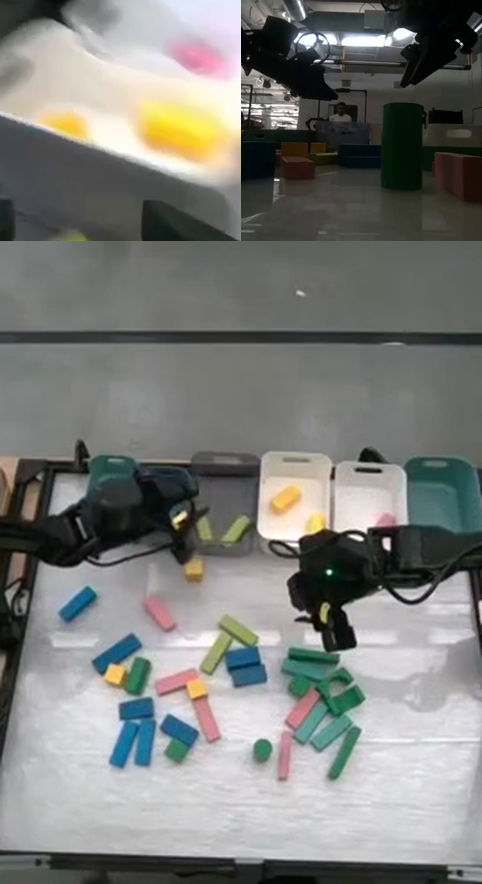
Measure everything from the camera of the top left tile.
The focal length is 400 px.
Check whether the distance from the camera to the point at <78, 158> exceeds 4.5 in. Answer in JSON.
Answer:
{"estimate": true}
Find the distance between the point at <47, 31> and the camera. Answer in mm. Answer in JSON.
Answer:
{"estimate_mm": 365}
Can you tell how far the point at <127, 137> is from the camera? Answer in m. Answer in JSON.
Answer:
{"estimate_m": 0.368}
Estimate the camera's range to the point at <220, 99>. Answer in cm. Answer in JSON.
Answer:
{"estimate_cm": 33.6}
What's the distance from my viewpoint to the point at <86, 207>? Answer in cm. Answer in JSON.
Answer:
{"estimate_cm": 26.4}
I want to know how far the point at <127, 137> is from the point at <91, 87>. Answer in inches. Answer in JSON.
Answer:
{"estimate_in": 2.3}
